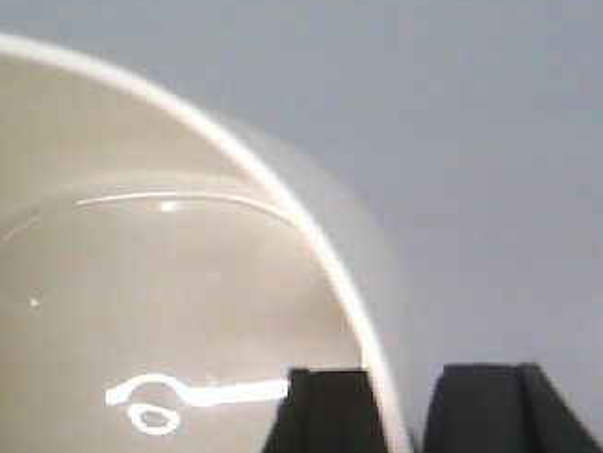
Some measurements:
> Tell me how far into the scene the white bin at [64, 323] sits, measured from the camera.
7.0 inches
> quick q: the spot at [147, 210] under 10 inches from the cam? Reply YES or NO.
YES
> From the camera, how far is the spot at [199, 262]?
6.8 inches
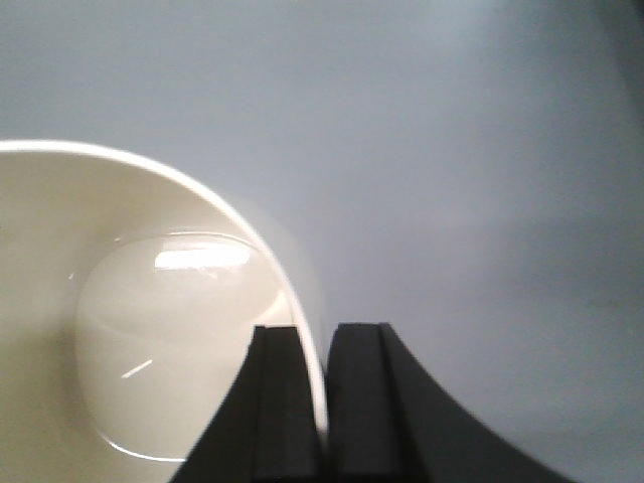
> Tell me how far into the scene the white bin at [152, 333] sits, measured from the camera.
6.6 inches
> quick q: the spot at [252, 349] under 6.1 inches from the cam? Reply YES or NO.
YES
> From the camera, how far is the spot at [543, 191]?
51.9 inches
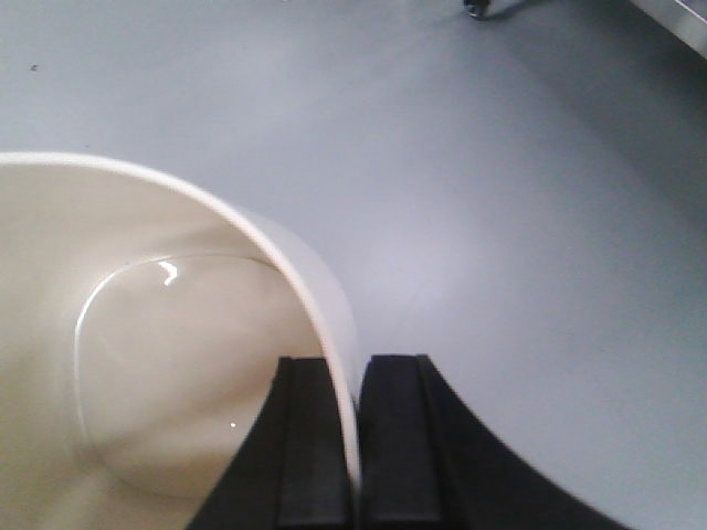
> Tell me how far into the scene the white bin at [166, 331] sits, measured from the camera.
6.8 inches
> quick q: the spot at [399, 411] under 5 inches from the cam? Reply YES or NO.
YES
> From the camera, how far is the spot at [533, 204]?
47.7 inches
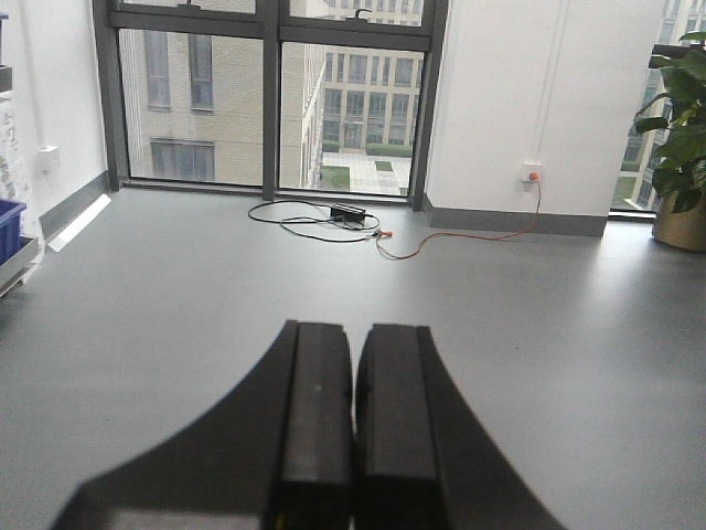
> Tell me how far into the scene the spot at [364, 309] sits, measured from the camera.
78.6 inches
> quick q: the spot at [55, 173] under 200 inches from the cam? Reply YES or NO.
YES
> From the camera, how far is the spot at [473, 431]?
3.8 inches
